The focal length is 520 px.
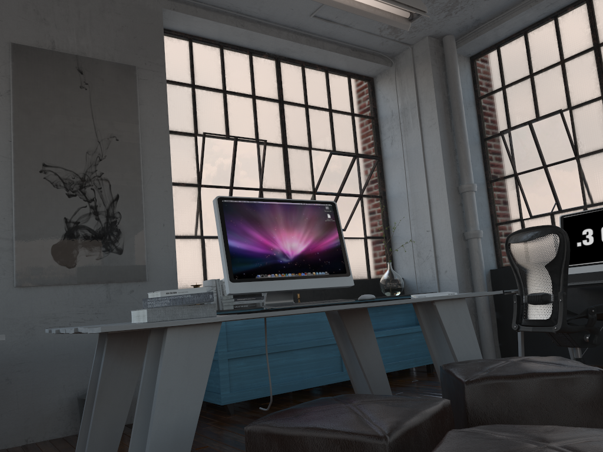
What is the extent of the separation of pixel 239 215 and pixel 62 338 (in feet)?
5.76

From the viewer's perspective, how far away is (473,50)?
542cm

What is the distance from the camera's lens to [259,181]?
4.82 meters

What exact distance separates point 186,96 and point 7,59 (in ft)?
4.73

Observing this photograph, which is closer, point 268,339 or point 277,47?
point 268,339

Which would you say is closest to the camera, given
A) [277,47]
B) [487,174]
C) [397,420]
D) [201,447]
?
[397,420]

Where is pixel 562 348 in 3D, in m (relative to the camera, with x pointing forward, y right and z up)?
(4.61, 2.31, -0.96)

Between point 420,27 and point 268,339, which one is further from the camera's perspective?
point 420,27

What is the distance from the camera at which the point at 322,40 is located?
5.12m

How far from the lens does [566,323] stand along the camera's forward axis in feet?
10.3

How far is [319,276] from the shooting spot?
263 centimetres

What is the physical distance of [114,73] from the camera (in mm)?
3876

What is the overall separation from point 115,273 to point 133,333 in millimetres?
1286

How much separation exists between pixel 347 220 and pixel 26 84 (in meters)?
3.31

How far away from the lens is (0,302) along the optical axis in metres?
3.26

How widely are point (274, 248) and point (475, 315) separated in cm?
311

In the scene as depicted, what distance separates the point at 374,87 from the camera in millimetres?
5856

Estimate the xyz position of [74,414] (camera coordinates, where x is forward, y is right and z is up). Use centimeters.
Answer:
(340, -148, -114)

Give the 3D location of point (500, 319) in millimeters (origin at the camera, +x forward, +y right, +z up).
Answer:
(5118, 1948, -778)

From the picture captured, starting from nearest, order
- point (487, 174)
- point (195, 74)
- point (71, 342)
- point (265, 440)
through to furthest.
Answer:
1. point (265, 440)
2. point (71, 342)
3. point (195, 74)
4. point (487, 174)

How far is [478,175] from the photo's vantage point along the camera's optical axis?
5.35 meters

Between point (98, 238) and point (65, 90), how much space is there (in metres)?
1.07
